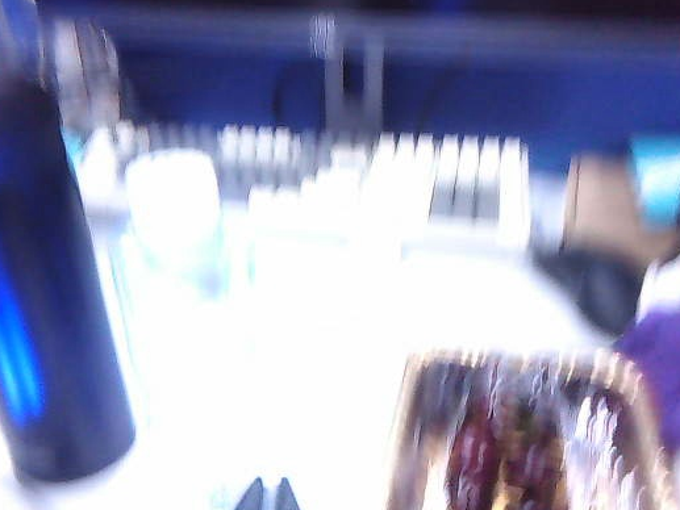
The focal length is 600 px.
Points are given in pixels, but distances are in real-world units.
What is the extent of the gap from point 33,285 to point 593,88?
21.54 inches

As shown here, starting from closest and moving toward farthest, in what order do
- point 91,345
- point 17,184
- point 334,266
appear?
1. point 17,184
2. point 91,345
3. point 334,266

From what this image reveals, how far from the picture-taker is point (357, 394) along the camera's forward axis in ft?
1.22

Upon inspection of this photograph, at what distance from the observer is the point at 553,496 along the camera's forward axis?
0.946 ft

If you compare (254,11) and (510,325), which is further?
(254,11)

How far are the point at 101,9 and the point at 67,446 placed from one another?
1.451ft

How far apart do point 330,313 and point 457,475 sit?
17.4cm

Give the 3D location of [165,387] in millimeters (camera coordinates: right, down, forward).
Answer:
(-110, 83, 377)

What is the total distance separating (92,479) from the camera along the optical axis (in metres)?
0.32

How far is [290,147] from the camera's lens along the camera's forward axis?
1.998 feet

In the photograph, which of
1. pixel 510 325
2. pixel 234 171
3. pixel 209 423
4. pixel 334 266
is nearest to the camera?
pixel 209 423

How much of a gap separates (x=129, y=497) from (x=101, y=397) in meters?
0.05

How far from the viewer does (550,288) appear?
0.47m

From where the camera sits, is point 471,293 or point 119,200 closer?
point 471,293

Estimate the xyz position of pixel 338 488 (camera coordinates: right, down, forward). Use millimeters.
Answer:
(-1, 120, 312)

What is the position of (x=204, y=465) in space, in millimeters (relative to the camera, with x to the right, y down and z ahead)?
(-73, 114, 325)

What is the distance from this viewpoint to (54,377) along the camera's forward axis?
28.2cm

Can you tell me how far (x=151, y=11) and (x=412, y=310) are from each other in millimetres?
375

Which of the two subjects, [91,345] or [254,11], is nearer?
[91,345]

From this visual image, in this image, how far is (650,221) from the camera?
508mm

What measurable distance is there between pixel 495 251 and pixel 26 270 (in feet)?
1.19

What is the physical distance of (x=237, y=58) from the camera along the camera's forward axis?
0.71m

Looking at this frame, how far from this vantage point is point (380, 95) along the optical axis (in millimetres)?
637
